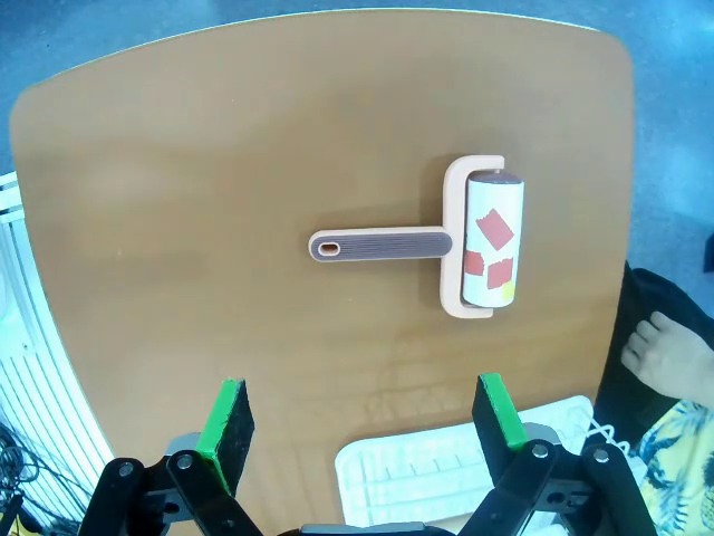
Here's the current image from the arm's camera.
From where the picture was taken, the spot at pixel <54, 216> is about 0.29 m away.
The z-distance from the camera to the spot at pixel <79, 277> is 0.32 m.
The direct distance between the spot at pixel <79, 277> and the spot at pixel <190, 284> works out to 0.12 m.
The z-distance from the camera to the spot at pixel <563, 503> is 0.09 m.
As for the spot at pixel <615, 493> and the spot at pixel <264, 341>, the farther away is the spot at pixel <264, 341>.
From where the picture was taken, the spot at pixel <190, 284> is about 0.33 m away.
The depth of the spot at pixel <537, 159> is 0.32 m.
